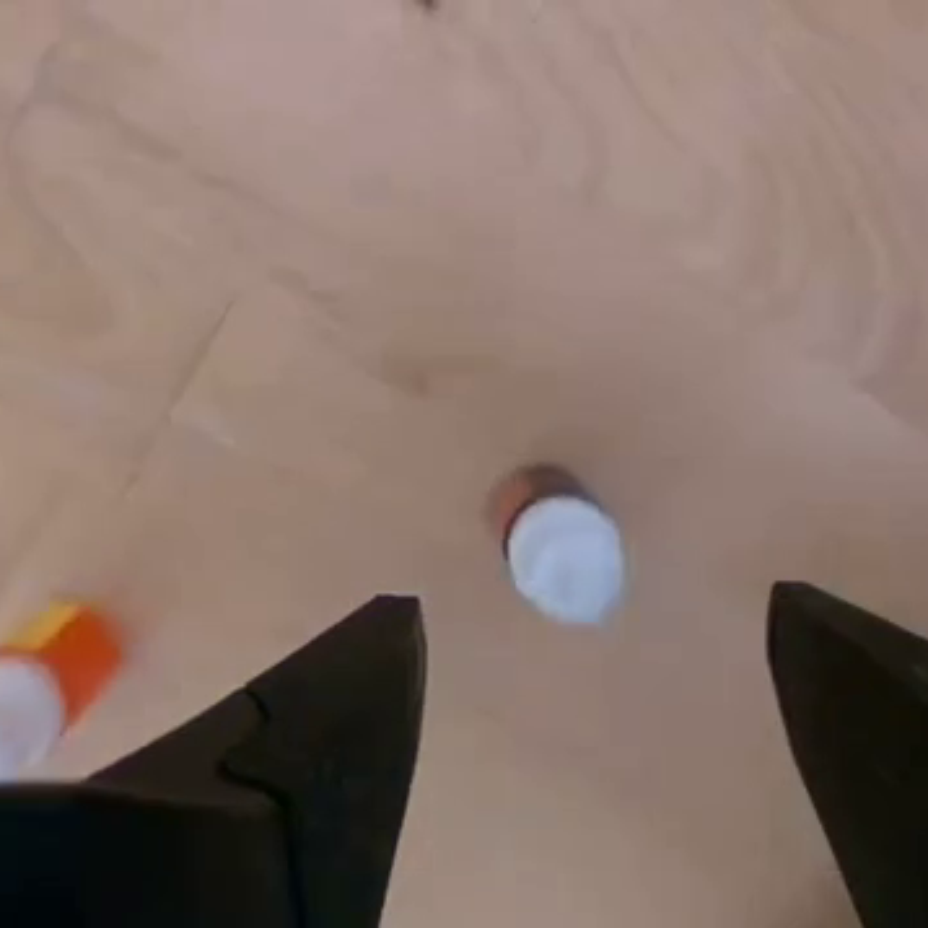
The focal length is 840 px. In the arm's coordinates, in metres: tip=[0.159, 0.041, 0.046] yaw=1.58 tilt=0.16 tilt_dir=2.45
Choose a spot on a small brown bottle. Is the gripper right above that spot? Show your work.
Small brown bottle: pixel (556, 548)
Going straight down, the gripper lands at: (568, 545)
Gap right in the picture ≈ -0.002 m
Gap up in the picture ≈ -0.001 m
Picture right, in the arm's axes = (cos(yaw), sin(yaw)) = (cos(1.58), sin(1.58)) = (-0.009, 1.000)
Picture up, in the arm's axes = (-sin(yaw), cos(yaw)) = (-1.000, -0.009)
Move = gap right · picture right + gap up · picture up = -0.002 · (-0.009, 1.000) + (-0.001) · (-1.000, -0.009) = (0.001, -0.002) m
Goal = tip + move = (0.159, 0.041) + (0.001, -0.002) = (0.160, 0.039) m
Length of the move = √(0.001² + (-0.002)²) = 0.002 m
Lined up (within 0.02 m)? 0.002 < 0.02, so yes
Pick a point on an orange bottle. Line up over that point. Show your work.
Orange bottle: pixel (11, 698)
Going straight down, the gripper lands at: (568, 545)
Gap right in the picture ≈ -0.089 m
Gap up in the picture ≈ -0.023 m
Picture right, in the arm's axes = (cos(yaw), sin(yaw)) = (cos(1.58), sin(1.58)) = (-0.009, 1.000)
Picture up, in the arm's axes = (-sin(yaw), cos(yaw)) = (-1.000, -0.009)
Move = gap right · picture right + gap up · picture up = -0.089 · (-0.009, 1.000) + (-0.023) · (-1.000, -0.009) = (0.024, -0.089) m
Goal = tip + move = (0.159, 0.041) + (0.024, -0.089) = (0.183, -0.048) m
Length of the move = √(0.024² + (-0.089)²) = 0.092 m
Lined up before the move (within 0.02 m)? 0.092 ≥ 0.02, so no
